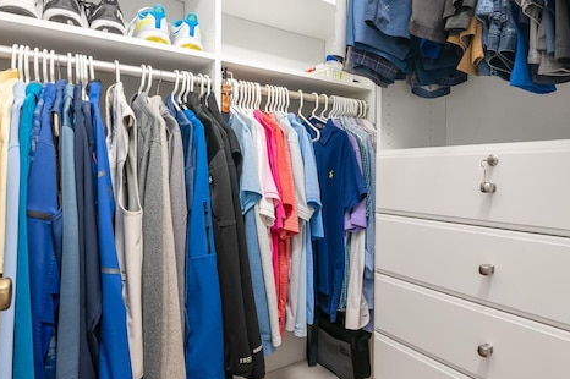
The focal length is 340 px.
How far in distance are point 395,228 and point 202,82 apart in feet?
2.63

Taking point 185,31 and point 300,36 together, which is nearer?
point 185,31

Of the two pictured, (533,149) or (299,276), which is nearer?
(533,149)

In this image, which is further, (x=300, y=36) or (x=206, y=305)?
(x=300, y=36)

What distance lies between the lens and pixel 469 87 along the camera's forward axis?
4.26 ft

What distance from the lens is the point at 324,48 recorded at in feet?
5.99

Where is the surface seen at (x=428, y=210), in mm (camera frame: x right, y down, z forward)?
(429, 63, 989)

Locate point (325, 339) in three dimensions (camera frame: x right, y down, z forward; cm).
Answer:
(20, 71, 166)

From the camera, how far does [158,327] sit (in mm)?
933

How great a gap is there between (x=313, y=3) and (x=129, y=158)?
3.28ft

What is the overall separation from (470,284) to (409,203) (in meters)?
0.28

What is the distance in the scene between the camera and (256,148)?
1.10m

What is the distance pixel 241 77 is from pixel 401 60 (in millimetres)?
689

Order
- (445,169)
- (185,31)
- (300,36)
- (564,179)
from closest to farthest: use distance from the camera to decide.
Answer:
(564,179) < (445,169) < (185,31) < (300,36)

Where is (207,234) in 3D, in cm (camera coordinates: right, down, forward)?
(-21, 12, 98)

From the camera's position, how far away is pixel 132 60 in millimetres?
1263

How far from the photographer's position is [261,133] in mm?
1134

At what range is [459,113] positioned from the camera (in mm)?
1348

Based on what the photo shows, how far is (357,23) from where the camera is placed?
36.4 inches

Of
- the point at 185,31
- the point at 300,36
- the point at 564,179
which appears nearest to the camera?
the point at 564,179

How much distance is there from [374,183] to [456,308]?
0.49 meters

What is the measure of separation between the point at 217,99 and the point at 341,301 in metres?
0.83

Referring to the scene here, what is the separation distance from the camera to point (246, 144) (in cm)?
109
